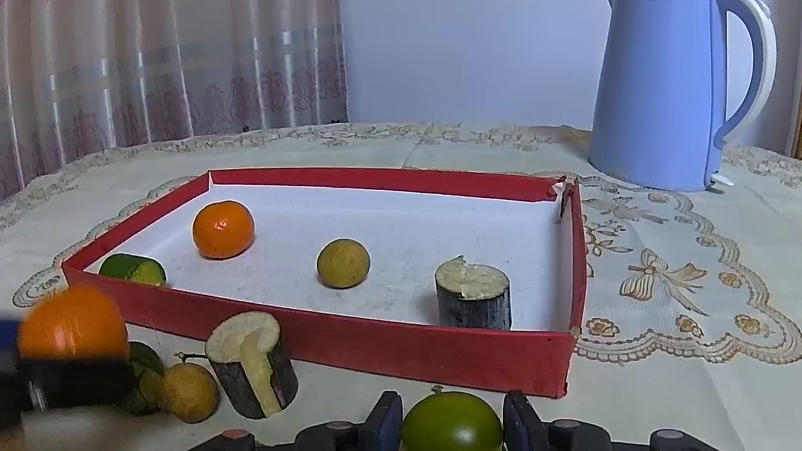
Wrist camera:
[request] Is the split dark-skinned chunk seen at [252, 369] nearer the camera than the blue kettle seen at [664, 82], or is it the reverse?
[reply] The split dark-skinned chunk sits closer.
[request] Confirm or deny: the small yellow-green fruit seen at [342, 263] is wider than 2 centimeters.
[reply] Yes
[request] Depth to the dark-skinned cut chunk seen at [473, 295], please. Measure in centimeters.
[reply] Somewhere near 21.2 centimeters.
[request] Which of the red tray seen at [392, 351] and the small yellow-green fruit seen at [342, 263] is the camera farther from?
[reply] It would be the small yellow-green fruit.
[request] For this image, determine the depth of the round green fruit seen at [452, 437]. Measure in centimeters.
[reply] About 13.2 centimeters.
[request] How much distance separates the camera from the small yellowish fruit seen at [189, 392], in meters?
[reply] 0.174 meters.
